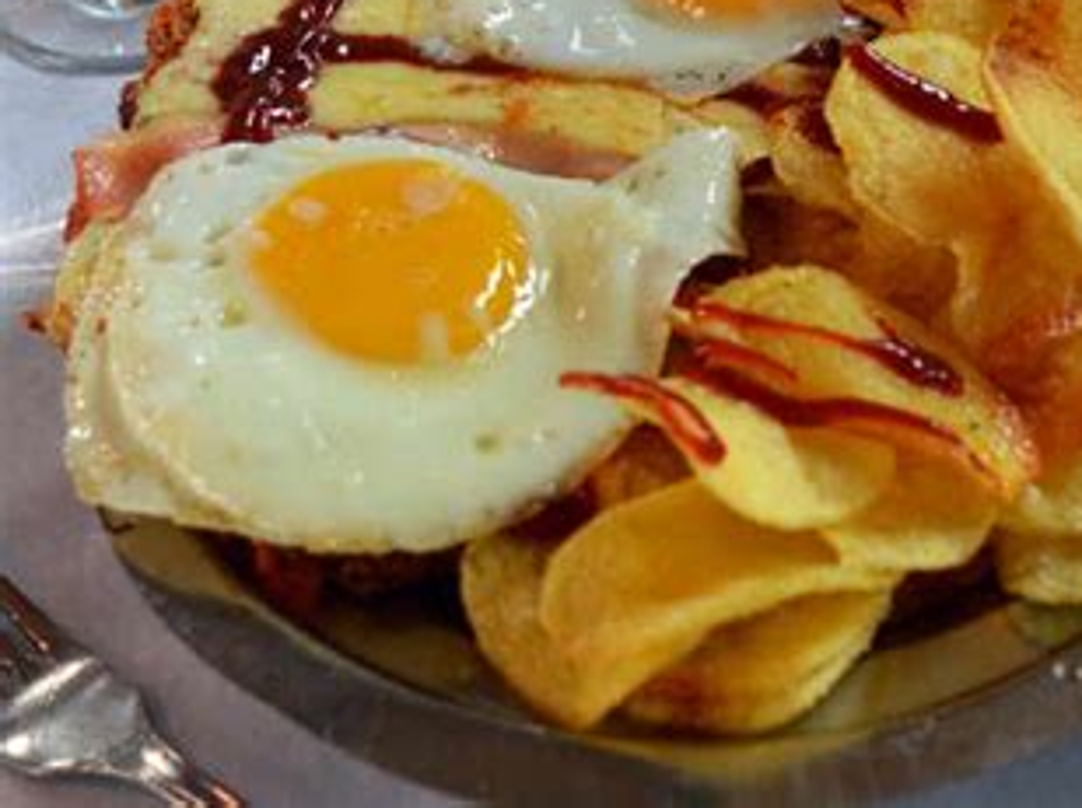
the fried egg at (376, 334) max extent: 0.120 m.
